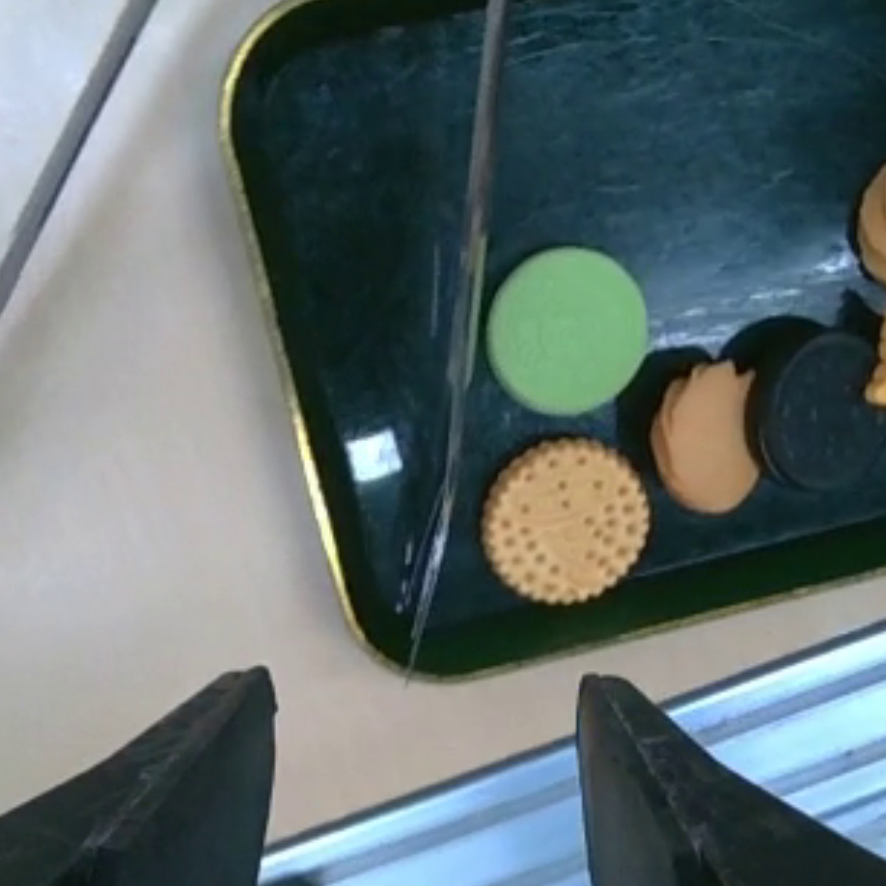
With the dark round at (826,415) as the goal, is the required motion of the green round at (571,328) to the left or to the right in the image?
Right.
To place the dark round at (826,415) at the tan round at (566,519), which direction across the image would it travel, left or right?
Left.
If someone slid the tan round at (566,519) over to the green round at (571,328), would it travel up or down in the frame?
Up.
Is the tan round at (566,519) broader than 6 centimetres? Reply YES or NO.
NO.
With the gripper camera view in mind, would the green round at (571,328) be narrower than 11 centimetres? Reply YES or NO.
YES.
